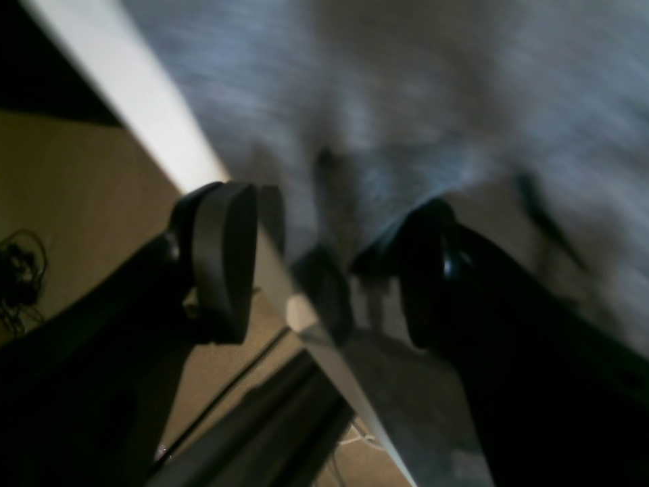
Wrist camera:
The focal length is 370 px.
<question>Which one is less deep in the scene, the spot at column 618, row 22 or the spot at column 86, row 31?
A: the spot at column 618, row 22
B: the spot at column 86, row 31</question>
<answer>A: the spot at column 618, row 22</answer>
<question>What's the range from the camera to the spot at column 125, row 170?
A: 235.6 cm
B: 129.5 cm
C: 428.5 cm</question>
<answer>B: 129.5 cm</answer>
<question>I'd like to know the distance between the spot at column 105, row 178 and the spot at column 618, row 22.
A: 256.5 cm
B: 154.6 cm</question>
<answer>B: 154.6 cm</answer>
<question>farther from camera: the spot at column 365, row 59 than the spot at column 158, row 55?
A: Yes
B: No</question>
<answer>B: No</answer>
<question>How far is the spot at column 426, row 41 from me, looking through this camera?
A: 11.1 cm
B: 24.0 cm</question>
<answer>A: 11.1 cm</answer>
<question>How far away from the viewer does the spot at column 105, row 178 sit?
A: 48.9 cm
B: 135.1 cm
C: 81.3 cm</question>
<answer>B: 135.1 cm</answer>
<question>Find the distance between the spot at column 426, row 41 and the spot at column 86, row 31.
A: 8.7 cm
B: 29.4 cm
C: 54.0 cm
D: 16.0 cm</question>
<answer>D: 16.0 cm</answer>
